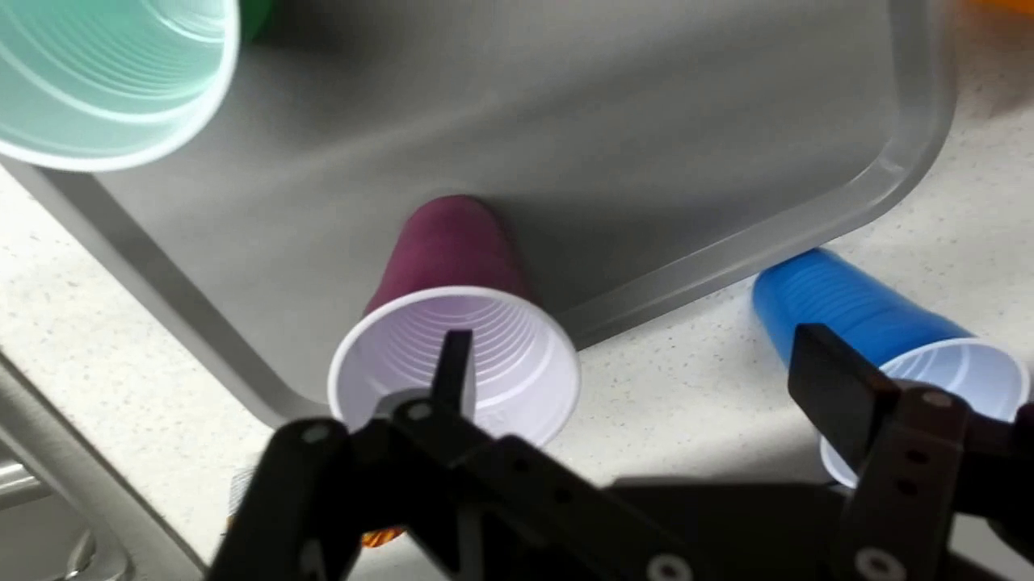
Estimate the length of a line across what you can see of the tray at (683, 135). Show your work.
True size ≈ 43.0 cm
Edges: (99, 259), (948, 43)
Size in pixels = sqrt((948 - 99)^2 + (259 - 43)^2) = 876 px
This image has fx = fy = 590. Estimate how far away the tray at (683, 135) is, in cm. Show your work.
Distance = focal length * true size / size in pixels = 590 * 43.0 / 876 = 29.0 cm
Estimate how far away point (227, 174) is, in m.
0.288
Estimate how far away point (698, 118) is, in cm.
30.2
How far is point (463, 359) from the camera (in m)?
0.138
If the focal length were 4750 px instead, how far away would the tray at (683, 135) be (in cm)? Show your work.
Distance = focal length * true size / size in pixels = 4750 * 43.0 / 876 = 233.2 cm
